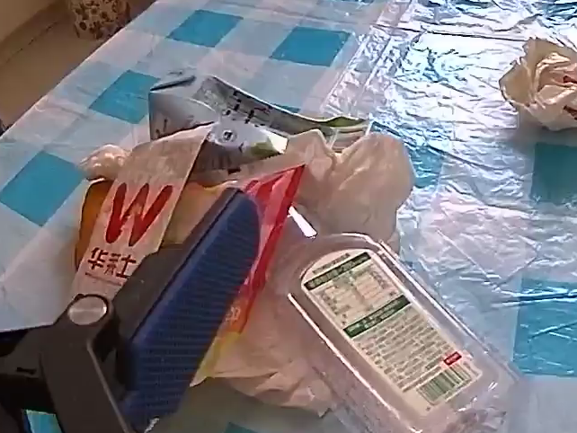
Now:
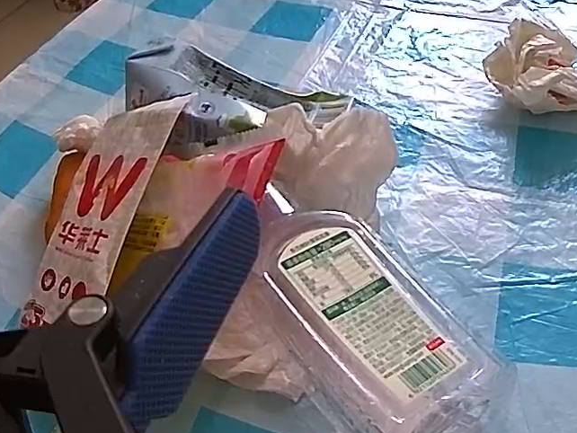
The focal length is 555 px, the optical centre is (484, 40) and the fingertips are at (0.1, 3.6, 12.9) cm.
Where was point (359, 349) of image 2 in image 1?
[379, 364]
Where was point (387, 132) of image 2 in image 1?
[403, 155]
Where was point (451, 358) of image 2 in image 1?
[467, 372]
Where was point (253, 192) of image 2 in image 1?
[276, 216]
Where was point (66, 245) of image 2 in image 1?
[96, 271]
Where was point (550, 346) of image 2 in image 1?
[567, 358]
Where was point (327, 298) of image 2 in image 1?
[348, 317]
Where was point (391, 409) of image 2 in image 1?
[410, 421]
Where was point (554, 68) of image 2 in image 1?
[569, 85]
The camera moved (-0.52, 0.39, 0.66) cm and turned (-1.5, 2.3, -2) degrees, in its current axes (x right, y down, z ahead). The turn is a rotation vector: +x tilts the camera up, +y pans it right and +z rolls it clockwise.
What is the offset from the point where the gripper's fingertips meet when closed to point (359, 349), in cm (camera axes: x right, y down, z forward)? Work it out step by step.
Match in image 1: (379, 364)
Lens distortion: large, but it has little effect on this depth
Without the rotation = (379, 364) rotated by (1.5, -2.3, 2) degrees = (346, 343)
Shift in x = 346 - 359 = -13 px
Pixels from centre = 346 - 484 = -138 px
Depth = (focal length · move right - pixels from centre · move ahead) / shift = (555 · (-0.52) - (-138) · 0.66) / (-13) = (-288.6 - (-91.08)) / (-13) = -197.52 / (-13) = 15.2 cm
Right of the camera ≈ -4.0 cm
Down from the camera ≈ 9.8 cm
Offset = (right, down, depth) - fingertips = (-4.0, 9.8, 15.2) - (0.1, 3.6, 12.9) = (-4.1, 6.2, 2.3) cm
Between the fingers? no
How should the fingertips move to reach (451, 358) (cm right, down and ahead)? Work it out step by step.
Match in image 1: (467, 372)
Lens distortion: large, but it has little effect on this depth
Without the rotation = (467, 372) rotated by (1.5, -2.3, 2) degrees = (434, 352)
Shift in x = 434 - 451 = -17 px
Pixels from centre = 434 - 484 = -50 px
Depth = (focal length · move right - pixels from centre · move ahead) / shift = (555 · (-0.52) - (-50) · 0.66) / (-17) = (-288.6 - (-33)) / (-17) = -255.6 / (-17) = 15.0 cm
Right of the camera ≈ -1.0 cm
Down from the camera ≈ 9.8 cm
Offset = (right, down, depth) - fingertips = (-1.0, 9.8, 15.0) - (0.1, 3.6, 12.9) = (-1.1, 6.2, 2.1) cm
Between the fingers? no
